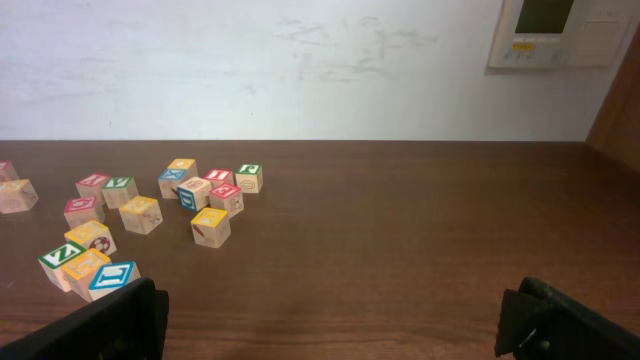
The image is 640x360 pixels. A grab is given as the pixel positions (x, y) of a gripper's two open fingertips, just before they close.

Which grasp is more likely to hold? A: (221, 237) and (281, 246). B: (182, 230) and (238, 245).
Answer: B

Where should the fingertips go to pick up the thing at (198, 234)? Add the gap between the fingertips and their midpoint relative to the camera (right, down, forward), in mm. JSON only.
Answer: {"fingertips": [[183, 231], [240, 240]], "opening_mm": 69, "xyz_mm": [-119, 64, 364]}

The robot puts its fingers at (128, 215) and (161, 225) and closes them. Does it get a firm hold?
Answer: Yes

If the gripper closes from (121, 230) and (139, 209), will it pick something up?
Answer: Yes

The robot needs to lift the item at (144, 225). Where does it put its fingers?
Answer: [[117, 227], [166, 217]]

